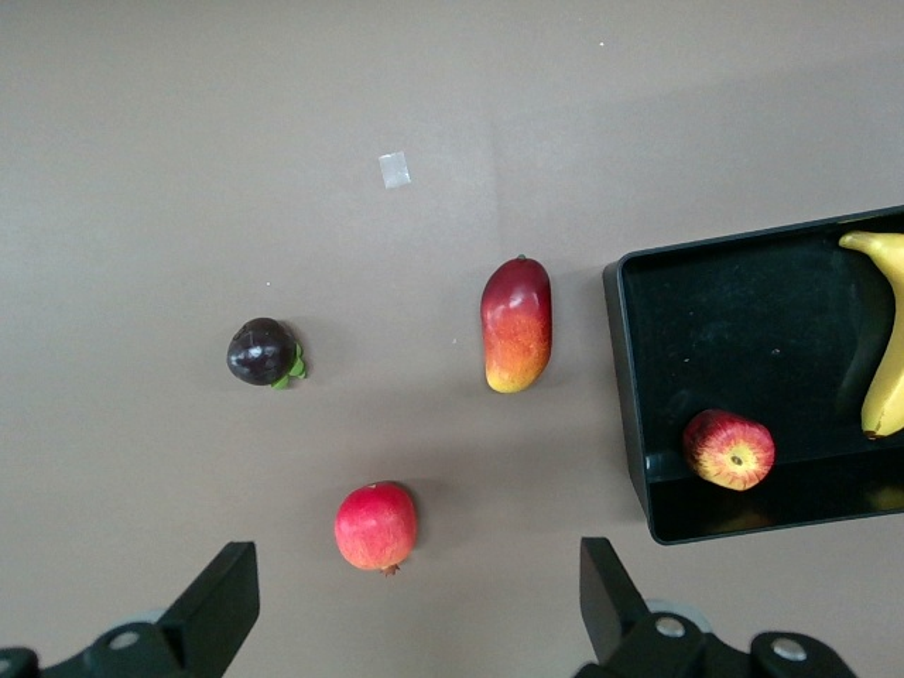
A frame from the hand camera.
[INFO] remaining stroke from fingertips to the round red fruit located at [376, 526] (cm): 32
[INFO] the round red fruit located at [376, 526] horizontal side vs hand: left
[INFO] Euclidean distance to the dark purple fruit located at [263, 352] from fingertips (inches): 14
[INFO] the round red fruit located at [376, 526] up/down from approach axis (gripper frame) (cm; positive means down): +13
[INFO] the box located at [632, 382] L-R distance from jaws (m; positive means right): +0.15
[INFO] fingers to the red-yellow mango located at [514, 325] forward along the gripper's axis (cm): 31
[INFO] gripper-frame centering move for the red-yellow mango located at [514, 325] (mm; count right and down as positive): [+59, -52]
